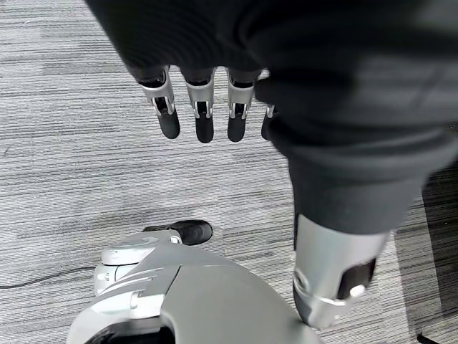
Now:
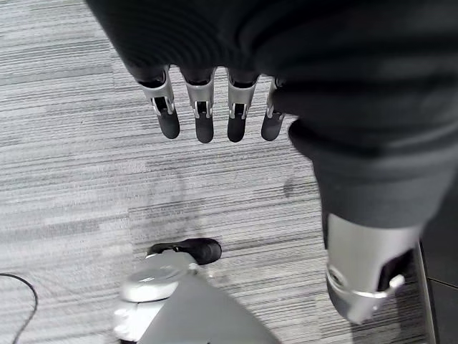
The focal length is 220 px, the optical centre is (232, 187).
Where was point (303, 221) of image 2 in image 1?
hidden
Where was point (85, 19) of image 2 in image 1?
hidden
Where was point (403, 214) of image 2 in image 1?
on the gripper
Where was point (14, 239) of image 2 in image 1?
[117, 219]
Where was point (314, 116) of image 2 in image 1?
on the gripper
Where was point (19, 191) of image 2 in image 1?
[120, 174]
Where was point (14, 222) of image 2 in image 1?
[116, 203]
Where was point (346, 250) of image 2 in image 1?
on the gripper
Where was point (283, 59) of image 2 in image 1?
on the gripper
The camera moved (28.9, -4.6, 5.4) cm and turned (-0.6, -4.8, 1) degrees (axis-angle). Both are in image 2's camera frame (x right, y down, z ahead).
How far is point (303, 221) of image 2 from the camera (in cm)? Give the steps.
Same point in image 1: hidden, so can't triangulate
Depth ≈ 61.9 cm
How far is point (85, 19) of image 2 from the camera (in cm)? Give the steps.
Same point in image 1: hidden, so can't triangulate
Depth ≈ 61.5 cm
